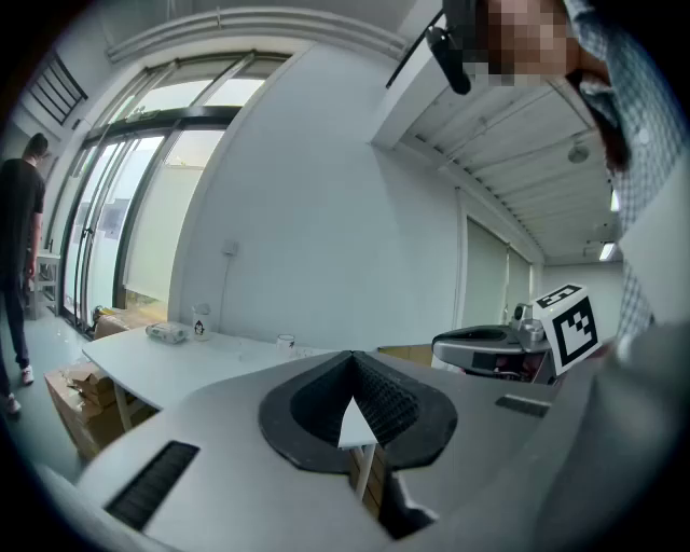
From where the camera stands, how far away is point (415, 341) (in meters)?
1.24

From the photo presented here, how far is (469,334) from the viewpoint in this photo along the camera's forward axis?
17.9cm

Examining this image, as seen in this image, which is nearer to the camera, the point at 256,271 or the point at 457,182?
the point at 256,271

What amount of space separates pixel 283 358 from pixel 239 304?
45.8 cm

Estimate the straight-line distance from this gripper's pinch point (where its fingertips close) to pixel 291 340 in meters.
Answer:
0.67

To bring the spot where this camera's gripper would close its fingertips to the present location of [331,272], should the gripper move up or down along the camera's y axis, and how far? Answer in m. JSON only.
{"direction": "up", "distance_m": 0.068}

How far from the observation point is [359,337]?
1087 millimetres

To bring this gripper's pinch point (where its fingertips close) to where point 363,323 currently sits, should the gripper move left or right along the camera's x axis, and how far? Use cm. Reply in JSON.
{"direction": "right", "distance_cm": 10.6}

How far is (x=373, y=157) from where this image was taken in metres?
1.19

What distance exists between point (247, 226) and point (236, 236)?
90 mm

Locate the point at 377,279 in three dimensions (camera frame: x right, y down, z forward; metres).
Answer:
(0.218, 0.038, 1.150)

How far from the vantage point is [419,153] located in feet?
4.07

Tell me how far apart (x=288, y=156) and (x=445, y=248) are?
1549 millimetres

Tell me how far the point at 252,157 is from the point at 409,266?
1429mm

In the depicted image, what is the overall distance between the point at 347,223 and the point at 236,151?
0.99 m

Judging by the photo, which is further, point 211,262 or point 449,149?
point 449,149

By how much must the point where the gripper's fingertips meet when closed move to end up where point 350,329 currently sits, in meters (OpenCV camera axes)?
(0.015, 0.322, 0.961)

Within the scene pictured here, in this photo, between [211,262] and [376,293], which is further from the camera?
[376,293]

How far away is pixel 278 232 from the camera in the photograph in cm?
95.5

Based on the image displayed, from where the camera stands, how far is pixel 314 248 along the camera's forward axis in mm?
1020

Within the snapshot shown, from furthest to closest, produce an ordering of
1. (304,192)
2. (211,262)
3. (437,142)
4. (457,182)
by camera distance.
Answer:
(457,182) → (437,142) → (304,192) → (211,262)

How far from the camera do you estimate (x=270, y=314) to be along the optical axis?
0.92 meters

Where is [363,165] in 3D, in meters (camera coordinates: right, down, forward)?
(0.131, -0.879, 1.159)

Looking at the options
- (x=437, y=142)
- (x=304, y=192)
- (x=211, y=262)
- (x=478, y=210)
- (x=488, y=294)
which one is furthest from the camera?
(x=488, y=294)

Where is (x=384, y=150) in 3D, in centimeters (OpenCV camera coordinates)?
(33.1, -112.0, 123.4)

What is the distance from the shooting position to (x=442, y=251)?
1.39 meters

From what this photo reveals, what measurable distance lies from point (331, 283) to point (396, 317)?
1.855ft
